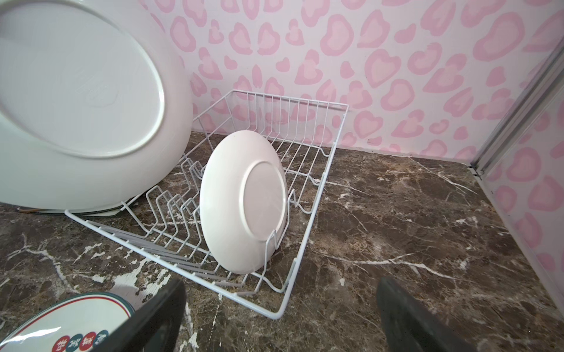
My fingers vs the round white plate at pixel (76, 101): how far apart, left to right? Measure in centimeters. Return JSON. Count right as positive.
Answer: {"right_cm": -15}
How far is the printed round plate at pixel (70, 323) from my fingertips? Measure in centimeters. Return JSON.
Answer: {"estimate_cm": 36}
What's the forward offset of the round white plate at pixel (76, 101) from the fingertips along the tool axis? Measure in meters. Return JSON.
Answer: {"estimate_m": 0.10}
